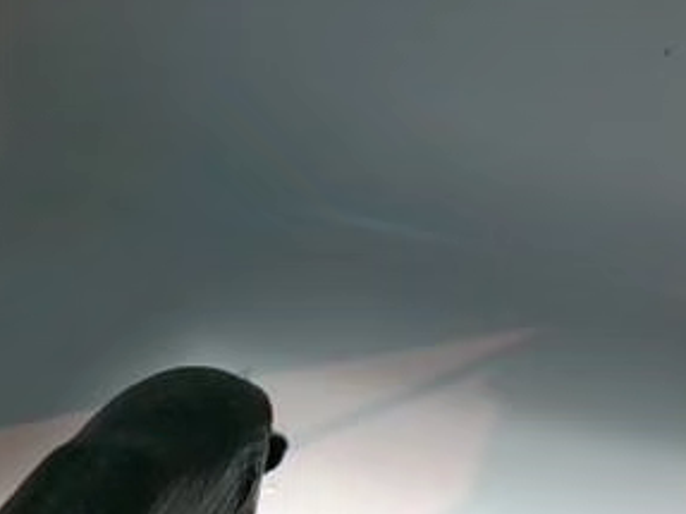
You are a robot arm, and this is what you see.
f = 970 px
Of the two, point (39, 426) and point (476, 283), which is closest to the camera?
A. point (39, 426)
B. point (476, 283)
A
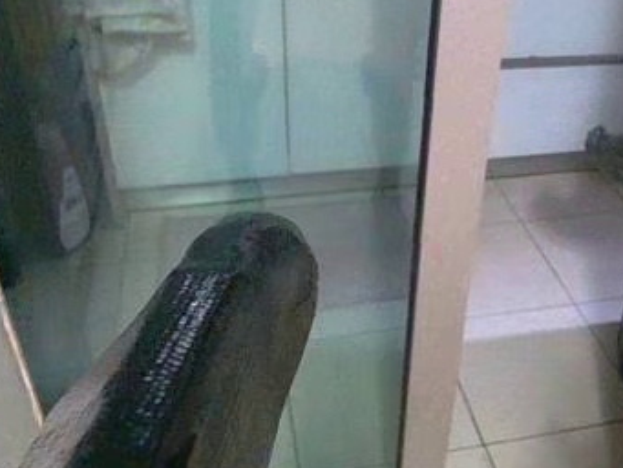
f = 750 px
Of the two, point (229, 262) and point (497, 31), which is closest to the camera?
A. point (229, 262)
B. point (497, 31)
A
